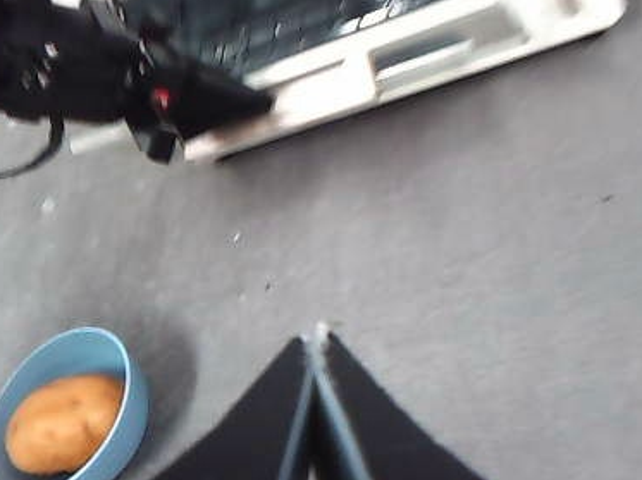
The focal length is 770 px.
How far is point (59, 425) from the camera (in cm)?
51.1
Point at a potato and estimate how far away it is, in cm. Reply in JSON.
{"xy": [59, 425], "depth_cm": 51.1}
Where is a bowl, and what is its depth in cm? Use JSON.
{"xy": [78, 351], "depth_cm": 56.5}
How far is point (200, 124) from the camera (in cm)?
55.6
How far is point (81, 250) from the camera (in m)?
0.694
